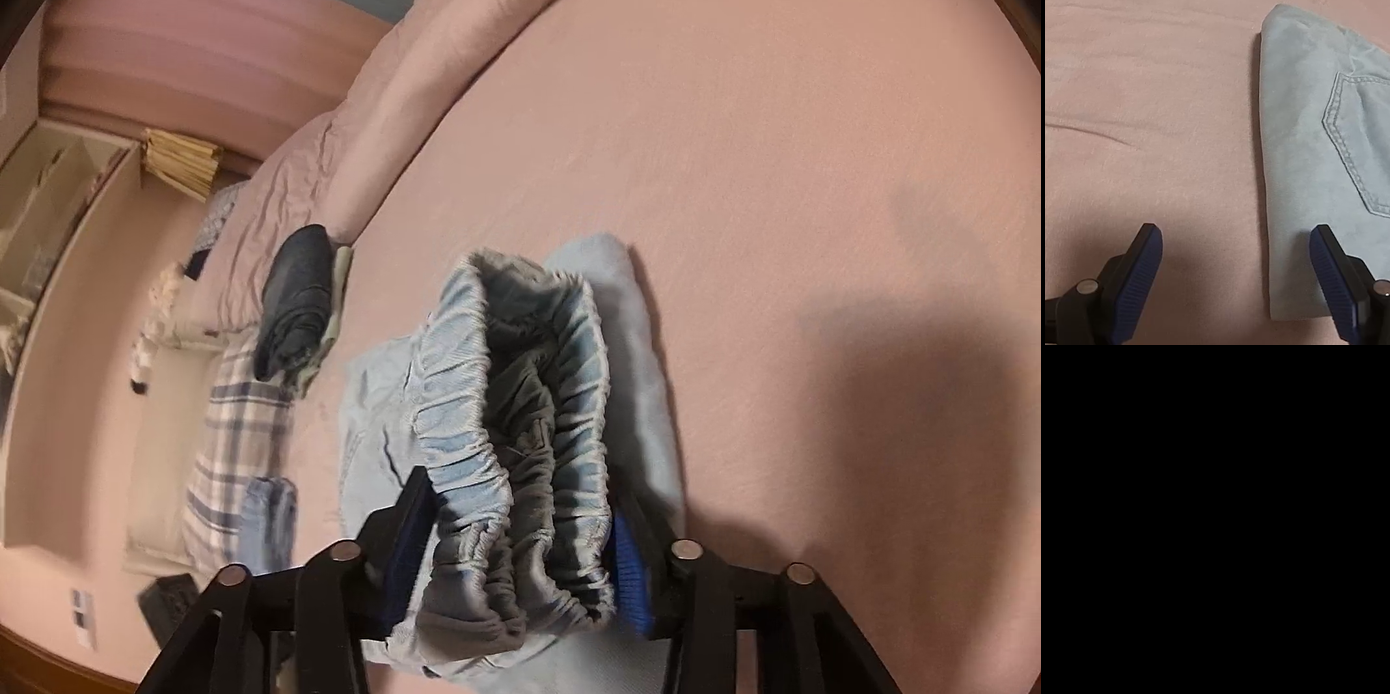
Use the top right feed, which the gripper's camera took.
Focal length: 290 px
Distance from camera: which is greater, the pink bed at (1144, 45) or pixel (1246, 297)?
(a) pixel (1246, 297)
(b) the pink bed at (1144, 45)
b
what depth is pixel (1230, 68) at
(a) 0.337 m
(b) 0.199 m
(c) 0.118 m
b
So is pixel (1236, 305) further from the camera than 0.22 m, would you say?
(a) No
(b) Yes
a
Depth to pixel (1211, 58), please.
(a) 0.407 m
(b) 0.200 m
b
Is pixel (1098, 61) at less than 0.4 m from the camera?
(a) No
(b) Yes
b
What's the depth to pixel (1146, 80)?
(a) 0.389 m
(b) 0.180 m
b
Could you work out the distance between pixel (1146, 80) and the pink bed at (1144, 45)?
(a) 0.018 m
(b) 0.026 m
(c) 0.052 m
(d) 0.037 m
d
